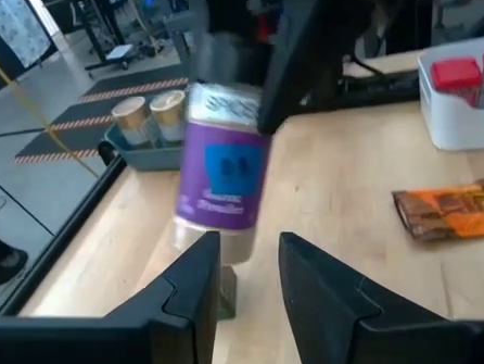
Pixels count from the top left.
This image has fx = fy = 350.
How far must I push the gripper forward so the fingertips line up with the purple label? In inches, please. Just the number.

2.6

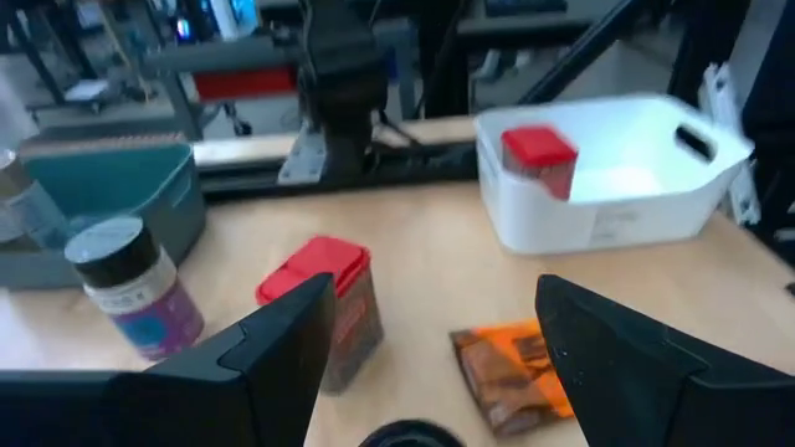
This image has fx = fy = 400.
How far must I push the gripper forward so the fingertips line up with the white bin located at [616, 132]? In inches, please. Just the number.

12.8

